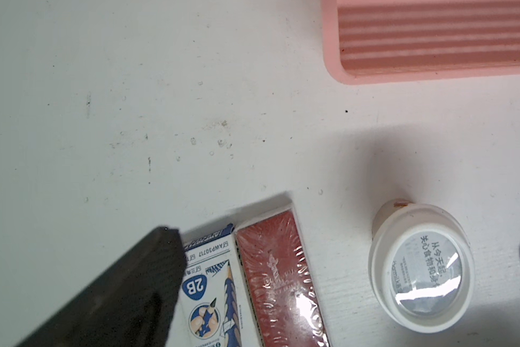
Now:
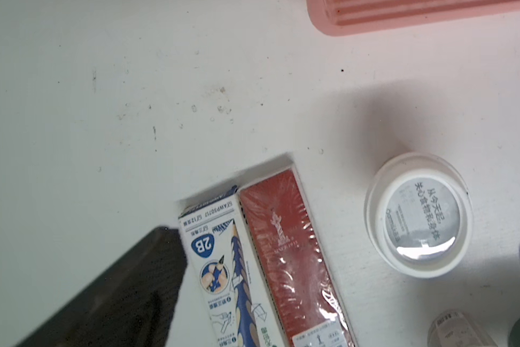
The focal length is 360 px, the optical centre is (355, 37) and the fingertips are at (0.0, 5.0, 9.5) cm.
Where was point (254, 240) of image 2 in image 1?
[248, 283]
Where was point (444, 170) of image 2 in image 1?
[448, 223]
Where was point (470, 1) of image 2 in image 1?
[469, 52]
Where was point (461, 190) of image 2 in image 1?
[464, 245]
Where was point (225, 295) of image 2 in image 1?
[215, 340]
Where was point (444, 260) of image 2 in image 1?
[445, 315]
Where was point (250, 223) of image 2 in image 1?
[245, 264]
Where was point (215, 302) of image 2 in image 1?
out of view
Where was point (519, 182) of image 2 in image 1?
[509, 231]
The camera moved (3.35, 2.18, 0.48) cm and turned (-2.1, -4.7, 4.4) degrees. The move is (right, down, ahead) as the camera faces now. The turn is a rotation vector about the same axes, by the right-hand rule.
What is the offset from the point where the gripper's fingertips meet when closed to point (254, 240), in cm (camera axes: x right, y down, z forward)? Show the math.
In image 1: (248, 283)
Lens distortion: small
With the camera's turn undone = (248, 283) rotated by (2.1, 4.7, -4.4) degrees = (299, 266)
Disparity in x = 299 - 254 = 45 px
Pixels from centre = 299 - 355 = -56 px
Depth = (focal length × move right - pixels from centre × move ahead) / disparity = (360 × 3.35 - (-56) × 0.48) / 45 = (1206 - (-26.88)) / 45 = 1232.88 / 45 = 27.4 cm
Right of the camera ≈ -7.6 cm
Down from the camera ≈ 14.5 cm
From the fingertips = (right, down, depth) - fingertips = (-7.6, 14.5, 27.4) - (0.0, 5.0, 9.5) = (-7.6, 9.5, 17.9) cm
Between the fingers? no
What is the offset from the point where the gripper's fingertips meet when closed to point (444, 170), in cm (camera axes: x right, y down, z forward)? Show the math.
In image 1: (448, 223)
Lens distortion: small
With the camera's turn undone = (448, 223) rotated by (2.1, 4.7, -4.4) degrees = (492, 202)
Disparity in x = 492 - 444 = 48 px
Pixels from centre = 492 - 355 = 137 px
Depth = (focal length × move right - pixels from centre × move ahead) / disparity = (360 × 3.35 - 137 × 0.48) / 48 = (1206 - 65.76) / 48 = 1140.24 / 48 = 23.8 cm
Right of the camera ≈ 5.9 cm
Down from the camera ≈ 8.2 cm
From the fingertips = (right, down, depth) - fingertips = (5.9, 8.2, 23.8) - (0.0, 5.0, 9.5) = (5.9, 3.2, 14.3) cm
Between the fingers? no
